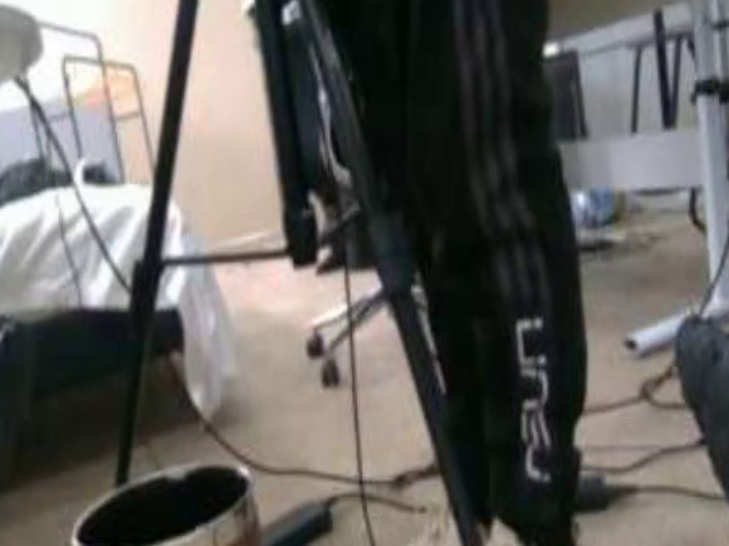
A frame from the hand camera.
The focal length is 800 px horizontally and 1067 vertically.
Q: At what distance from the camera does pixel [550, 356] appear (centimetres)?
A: 87.9 centimetres, roughly.
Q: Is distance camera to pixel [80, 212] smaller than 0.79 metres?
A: no
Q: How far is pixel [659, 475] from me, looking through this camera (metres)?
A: Roughly 1.308 metres from the viewpoint.
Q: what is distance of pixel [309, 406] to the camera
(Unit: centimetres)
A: About 201.4 centimetres.
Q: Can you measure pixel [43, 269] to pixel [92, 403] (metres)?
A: approx 0.341 metres
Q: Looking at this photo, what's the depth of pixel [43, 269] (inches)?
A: Looks like 75.9 inches.
